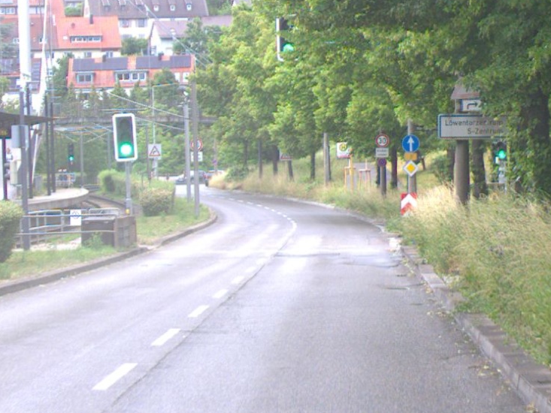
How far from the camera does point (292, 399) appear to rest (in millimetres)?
19991

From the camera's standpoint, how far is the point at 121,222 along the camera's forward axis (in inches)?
2478

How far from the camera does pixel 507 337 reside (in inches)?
1029

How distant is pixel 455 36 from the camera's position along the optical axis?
38927mm
